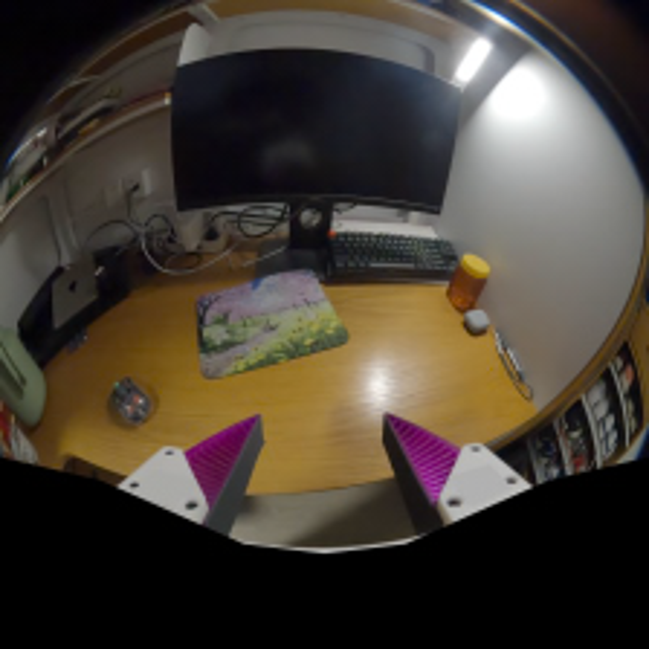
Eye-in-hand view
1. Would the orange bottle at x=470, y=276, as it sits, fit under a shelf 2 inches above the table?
no
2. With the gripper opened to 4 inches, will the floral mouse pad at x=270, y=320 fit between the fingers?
no
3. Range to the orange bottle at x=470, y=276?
19.2 inches
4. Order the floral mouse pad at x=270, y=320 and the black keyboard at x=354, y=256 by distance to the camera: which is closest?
the floral mouse pad
